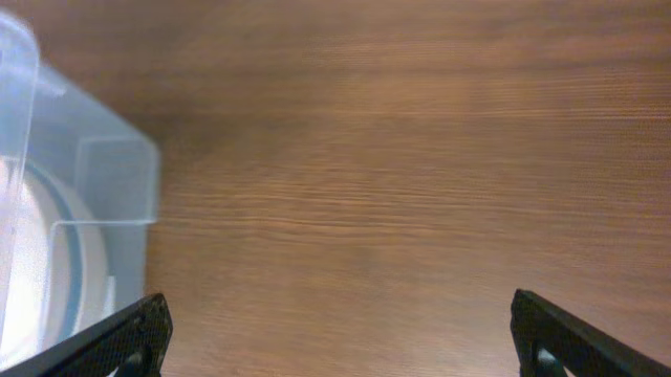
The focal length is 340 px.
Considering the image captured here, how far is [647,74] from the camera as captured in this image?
0.865 feet

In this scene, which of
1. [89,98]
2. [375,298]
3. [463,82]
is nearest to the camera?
[375,298]

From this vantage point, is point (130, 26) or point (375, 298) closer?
point (375, 298)

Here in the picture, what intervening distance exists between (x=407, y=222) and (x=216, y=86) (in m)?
0.20

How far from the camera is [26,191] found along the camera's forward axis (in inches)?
10.03

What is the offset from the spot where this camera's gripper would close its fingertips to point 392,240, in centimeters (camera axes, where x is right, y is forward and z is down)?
(4.6, 16.4, 0.5)

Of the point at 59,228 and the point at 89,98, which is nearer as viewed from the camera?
the point at 59,228

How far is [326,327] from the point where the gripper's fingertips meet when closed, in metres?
0.17

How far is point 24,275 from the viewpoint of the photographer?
0.837 feet

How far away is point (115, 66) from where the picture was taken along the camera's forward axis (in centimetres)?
30.9

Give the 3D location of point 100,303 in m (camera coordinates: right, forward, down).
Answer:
(-0.179, 0.259, 0.089)

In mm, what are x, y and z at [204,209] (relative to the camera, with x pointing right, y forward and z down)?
(-104, 277, 18)

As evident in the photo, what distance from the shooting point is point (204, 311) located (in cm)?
26.2

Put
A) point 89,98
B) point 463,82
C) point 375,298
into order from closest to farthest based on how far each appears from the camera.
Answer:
point 375,298, point 463,82, point 89,98

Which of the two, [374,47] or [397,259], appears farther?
[374,47]

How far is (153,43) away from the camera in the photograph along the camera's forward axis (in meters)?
0.31

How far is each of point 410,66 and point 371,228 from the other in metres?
0.14

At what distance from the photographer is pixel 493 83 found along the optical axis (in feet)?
0.90

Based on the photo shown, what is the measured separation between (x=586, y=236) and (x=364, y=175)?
169 mm

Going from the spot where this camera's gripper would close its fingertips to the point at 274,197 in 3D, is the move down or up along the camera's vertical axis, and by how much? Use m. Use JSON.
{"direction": "up", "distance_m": 0.027}

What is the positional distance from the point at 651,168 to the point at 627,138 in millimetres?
27

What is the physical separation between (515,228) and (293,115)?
19.5 cm

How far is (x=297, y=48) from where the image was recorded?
295mm

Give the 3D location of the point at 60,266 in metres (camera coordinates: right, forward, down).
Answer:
(-0.206, 0.254, 0.060)

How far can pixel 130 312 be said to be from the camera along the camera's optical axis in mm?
80

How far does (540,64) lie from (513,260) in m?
0.16

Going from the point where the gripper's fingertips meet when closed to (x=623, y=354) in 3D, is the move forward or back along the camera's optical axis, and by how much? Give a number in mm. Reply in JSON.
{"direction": "back", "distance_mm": 34}
